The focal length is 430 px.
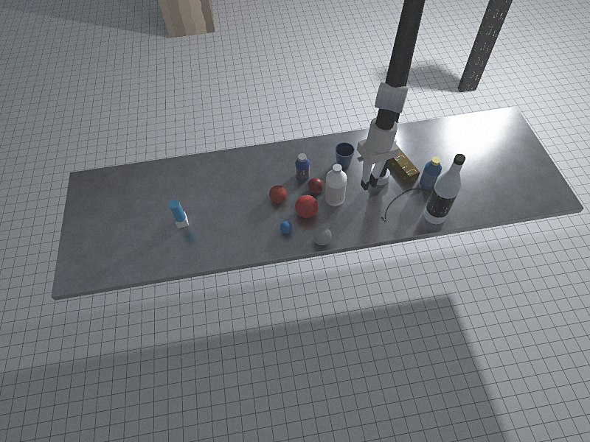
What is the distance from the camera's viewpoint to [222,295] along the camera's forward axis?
79.71 inches

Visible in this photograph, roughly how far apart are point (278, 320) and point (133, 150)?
138.5cm

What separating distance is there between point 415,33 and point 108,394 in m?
1.783

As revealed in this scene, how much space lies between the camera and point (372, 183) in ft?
3.594

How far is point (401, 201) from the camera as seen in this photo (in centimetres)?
152.0

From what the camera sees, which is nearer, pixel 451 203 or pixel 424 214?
pixel 451 203

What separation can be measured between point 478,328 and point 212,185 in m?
1.323

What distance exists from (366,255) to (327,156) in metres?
0.673

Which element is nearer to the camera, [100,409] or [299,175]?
[299,175]

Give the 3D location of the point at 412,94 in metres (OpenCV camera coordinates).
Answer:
(0.758, -0.815, 2.739)

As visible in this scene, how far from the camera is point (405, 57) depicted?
34.01 inches

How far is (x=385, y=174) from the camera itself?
1541 mm

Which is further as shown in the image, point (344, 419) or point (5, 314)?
point (5, 314)

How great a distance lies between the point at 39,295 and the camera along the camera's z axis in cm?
205.3

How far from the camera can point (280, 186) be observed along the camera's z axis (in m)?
1.502

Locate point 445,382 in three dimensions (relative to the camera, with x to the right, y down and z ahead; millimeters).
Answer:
(632, 678, 1780)

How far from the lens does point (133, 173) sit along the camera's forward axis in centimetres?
162.8
